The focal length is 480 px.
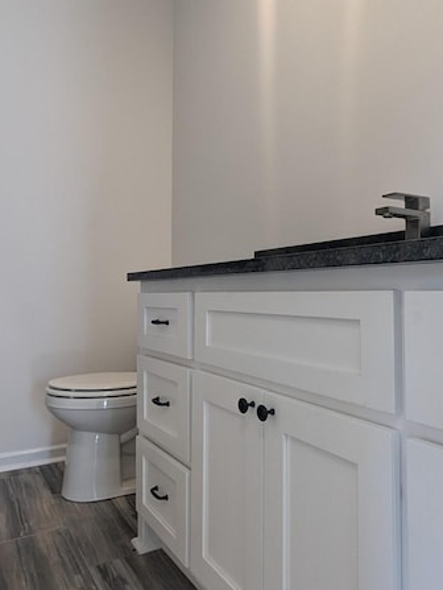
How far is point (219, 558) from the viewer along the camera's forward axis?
1073 millimetres

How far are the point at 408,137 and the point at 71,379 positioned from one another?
1.47 metres

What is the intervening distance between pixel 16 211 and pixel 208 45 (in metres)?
1.17

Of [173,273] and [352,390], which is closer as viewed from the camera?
[352,390]

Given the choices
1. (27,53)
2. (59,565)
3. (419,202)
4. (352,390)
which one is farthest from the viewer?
(27,53)

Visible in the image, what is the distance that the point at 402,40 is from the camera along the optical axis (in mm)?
1256

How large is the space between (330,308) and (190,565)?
80cm

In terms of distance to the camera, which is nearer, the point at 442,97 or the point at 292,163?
the point at 442,97

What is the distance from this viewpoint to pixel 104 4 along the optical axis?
2354mm

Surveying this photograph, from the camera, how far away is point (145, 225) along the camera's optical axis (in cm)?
248

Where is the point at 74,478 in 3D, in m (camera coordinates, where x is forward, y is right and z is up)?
(1.88, -0.57, -0.70)

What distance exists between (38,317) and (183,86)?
1.35 meters

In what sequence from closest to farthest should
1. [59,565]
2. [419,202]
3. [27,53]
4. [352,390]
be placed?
1. [352,390]
2. [419,202]
3. [59,565]
4. [27,53]

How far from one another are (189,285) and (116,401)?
2.47 feet

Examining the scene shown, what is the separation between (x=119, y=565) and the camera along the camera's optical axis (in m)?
1.43

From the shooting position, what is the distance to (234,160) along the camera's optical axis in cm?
198

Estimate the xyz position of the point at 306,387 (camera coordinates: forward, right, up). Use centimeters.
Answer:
(81, 14, -15)

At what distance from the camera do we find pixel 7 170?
2135 millimetres

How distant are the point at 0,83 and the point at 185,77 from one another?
871 millimetres

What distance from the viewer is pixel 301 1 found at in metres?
1.59

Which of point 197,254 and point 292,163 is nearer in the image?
point 292,163

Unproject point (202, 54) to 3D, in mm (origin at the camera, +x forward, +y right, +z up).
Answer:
(2228, -93, 1141)

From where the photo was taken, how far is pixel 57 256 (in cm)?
226
